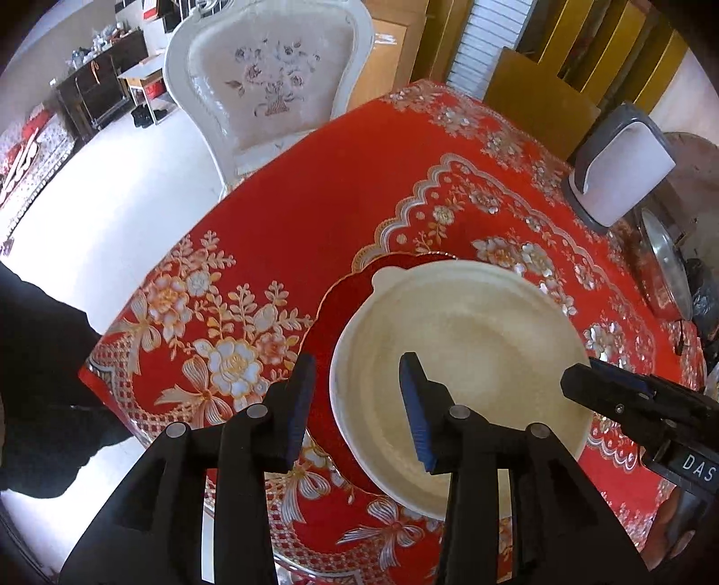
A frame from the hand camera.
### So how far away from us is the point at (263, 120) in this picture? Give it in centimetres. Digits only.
56

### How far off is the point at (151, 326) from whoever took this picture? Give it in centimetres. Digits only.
22

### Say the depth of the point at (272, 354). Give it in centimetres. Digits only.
23

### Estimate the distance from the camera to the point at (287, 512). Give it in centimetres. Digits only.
17

